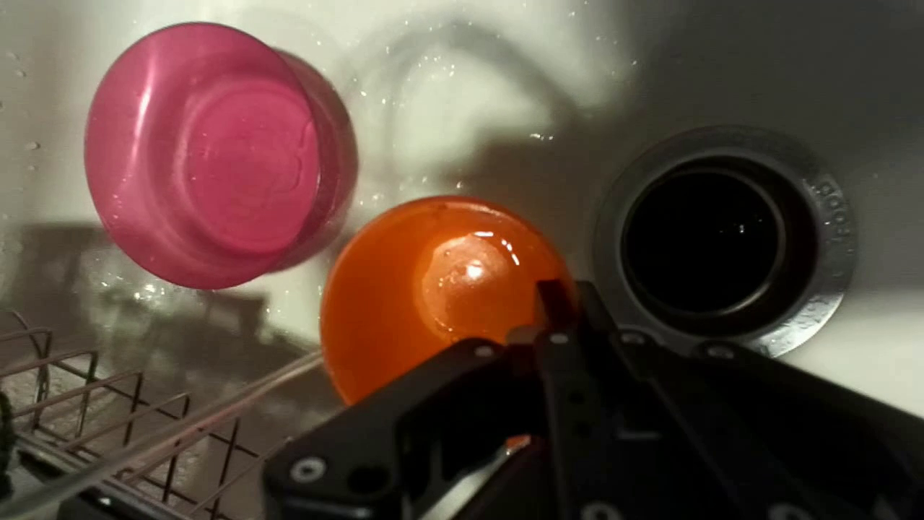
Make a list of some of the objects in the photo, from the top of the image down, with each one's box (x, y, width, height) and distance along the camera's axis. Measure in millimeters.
1. pink plastic cup: [84, 23, 235, 266], 290 mm
2. metal sink drain: [593, 126, 262, 230], 251 mm

